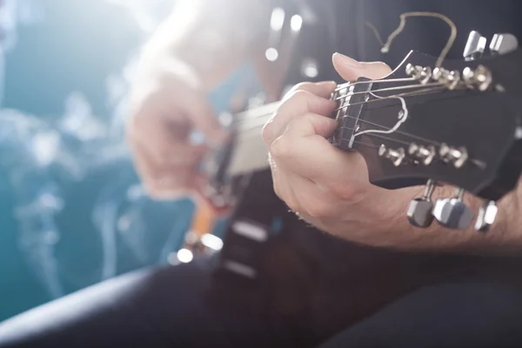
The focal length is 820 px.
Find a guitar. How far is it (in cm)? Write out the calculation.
Pixel: (399, 142)
Endpoints: (190, 236), (517, 105)
Apparent size = √((517 - 190)² + (236 - 105)²) = 352 px
Actual size ≈ 45.0 cm
Distance from the camera = focal length × actual size / apparent size = 820 × 45.0 / 352 = 104.8 cm
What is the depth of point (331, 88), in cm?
124.0
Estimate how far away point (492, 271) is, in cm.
134.0
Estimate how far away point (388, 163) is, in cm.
109.5
